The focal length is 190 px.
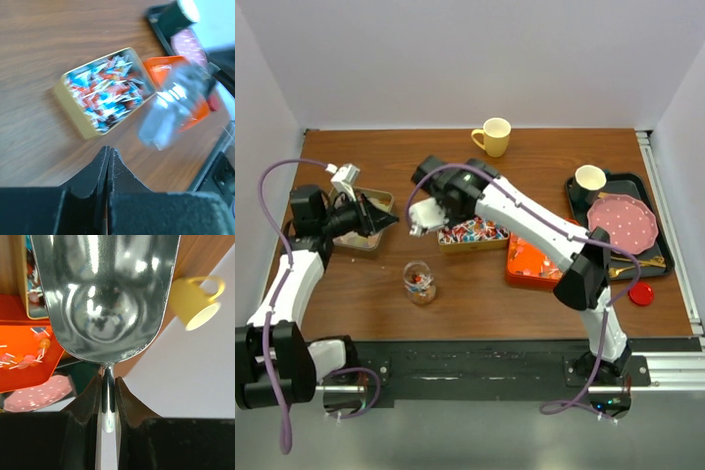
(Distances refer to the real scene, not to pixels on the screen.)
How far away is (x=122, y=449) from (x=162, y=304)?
89 millimetres

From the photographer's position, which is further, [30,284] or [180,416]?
[180,416]

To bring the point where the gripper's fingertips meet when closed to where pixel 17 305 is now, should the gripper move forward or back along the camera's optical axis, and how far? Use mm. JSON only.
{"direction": "forward", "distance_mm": 119}

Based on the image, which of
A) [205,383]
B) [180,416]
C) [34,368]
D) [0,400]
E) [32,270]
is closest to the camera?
[32,270]

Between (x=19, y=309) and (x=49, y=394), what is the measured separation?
373mm

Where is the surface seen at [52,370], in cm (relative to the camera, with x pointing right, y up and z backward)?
(-13.3, -3.7, -39.0)

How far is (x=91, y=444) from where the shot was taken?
0.051 metres

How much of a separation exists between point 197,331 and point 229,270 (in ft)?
0.551

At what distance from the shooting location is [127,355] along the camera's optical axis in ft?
0.419

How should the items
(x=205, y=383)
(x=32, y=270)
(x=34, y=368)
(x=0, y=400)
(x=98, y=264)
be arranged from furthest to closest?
(x=205, y=383), (x=0, y=400), (x=34, y=368), (x=32, y=270), (x=98, y=264)

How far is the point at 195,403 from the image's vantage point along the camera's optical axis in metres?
0.596

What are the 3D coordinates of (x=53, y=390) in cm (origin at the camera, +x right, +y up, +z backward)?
(-19.5, -11.7, -57.4)

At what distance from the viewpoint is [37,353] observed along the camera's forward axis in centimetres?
40.5

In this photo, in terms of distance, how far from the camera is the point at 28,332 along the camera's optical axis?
13.59 inches

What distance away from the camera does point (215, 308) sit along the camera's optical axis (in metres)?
0.416

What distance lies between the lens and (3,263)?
23.6 cm

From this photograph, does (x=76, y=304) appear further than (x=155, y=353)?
No

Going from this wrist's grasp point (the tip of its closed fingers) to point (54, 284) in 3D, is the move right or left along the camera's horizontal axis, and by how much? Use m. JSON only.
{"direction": "left", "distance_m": 0.031}

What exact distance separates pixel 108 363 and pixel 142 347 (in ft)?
0.083

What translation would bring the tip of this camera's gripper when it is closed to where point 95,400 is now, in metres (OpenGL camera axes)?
(-0.004, -0.003, 0.056)

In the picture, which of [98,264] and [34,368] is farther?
[34,368]

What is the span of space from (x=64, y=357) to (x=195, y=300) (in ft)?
1.068

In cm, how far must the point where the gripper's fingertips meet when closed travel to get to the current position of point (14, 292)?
22.0

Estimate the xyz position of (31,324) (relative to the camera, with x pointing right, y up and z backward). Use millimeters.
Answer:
(-121, 40, -266)

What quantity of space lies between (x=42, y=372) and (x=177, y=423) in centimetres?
42.7

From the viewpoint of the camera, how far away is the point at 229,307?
0.485 m

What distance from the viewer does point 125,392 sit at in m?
0.104
